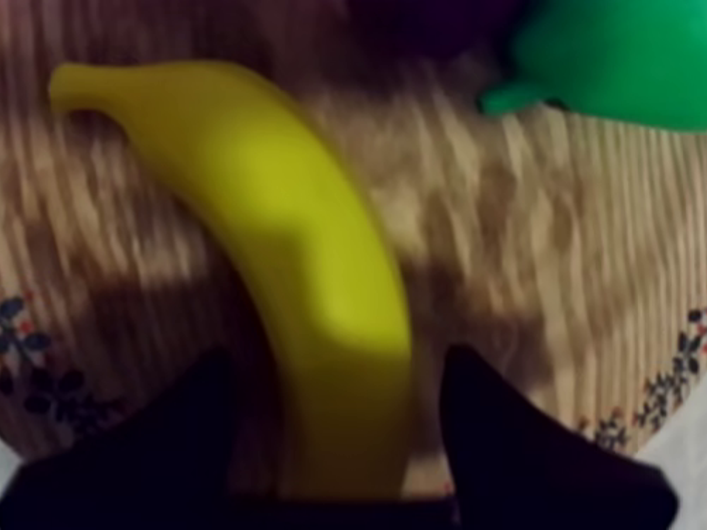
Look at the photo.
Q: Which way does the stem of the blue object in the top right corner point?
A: That object is green; its stem points left.
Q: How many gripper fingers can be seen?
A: Two gripper fingers can be seen.
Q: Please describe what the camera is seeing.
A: A yellow banana, probably a toy, lies on a wood-grain surface decorated with small dark leaves and red dots near its edge. A green object with a stem is partly visible at the top right, and a dark purple one is at the top. The dark fingers of a gripper reach in from the bottom on either side of the banana.
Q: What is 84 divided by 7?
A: 84 divided by 7 is 12.
Q: How far away from the viewer does the surface at column 54, row 236 sit?
A: 0.119 m.
